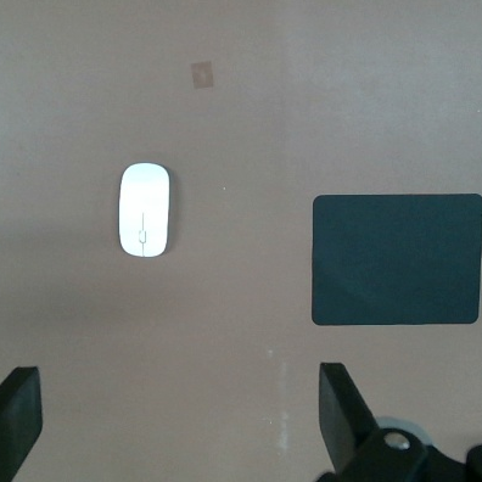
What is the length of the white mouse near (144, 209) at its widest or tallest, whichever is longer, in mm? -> 113
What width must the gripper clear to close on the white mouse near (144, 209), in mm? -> 61
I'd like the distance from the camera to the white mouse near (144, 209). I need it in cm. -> 56.3
